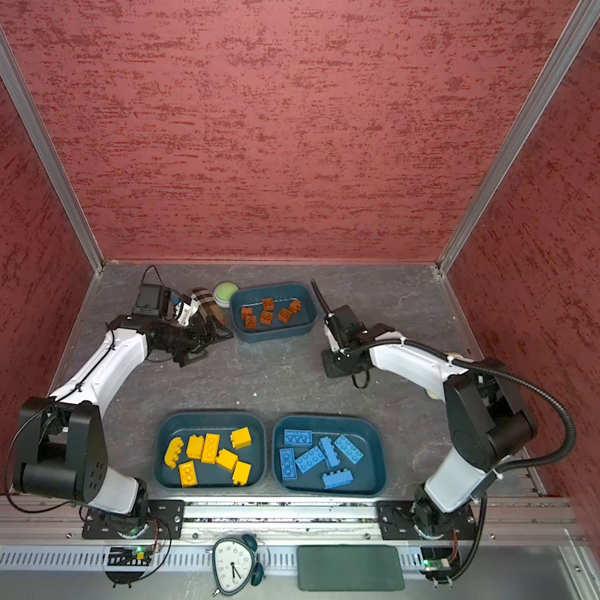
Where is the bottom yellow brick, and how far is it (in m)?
(241, 474), 0.785 m
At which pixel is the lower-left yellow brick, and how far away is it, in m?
(195, 446), 0.825 m
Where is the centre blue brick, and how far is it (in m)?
(313, 457), 0.818 m
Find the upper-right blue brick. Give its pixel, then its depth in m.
(330, 455), 0.816 m
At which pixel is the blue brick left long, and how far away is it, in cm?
(287, 456), 84.4 cm
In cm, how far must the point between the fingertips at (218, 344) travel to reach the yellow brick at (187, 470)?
28.7
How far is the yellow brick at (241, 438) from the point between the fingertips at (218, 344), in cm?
22.3
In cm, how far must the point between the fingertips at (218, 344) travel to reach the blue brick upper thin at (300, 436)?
28.9
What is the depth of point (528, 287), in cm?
90.3
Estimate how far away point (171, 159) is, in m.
0.984
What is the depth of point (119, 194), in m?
1.077
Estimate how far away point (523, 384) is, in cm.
45.0
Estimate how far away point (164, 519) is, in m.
0.746
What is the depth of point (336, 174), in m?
1.023
